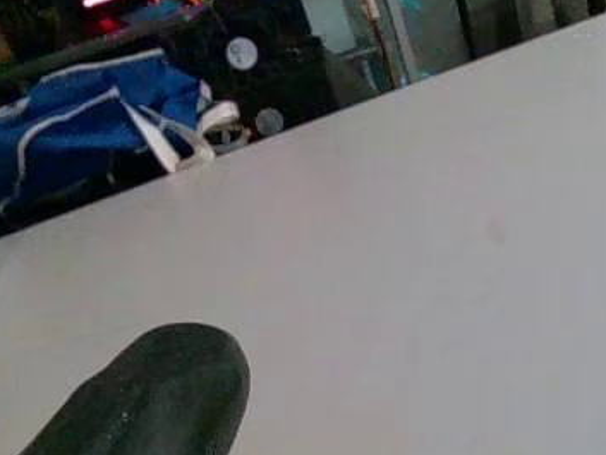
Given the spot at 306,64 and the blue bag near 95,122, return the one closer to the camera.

the blue bag near 95,122

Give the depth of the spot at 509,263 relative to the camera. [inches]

15.3 inches

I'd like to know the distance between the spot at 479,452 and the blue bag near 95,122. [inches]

27.7 inches

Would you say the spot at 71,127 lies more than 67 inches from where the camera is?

no

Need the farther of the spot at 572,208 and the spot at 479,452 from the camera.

the spot at 572,208

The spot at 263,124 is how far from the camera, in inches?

43.6 inches

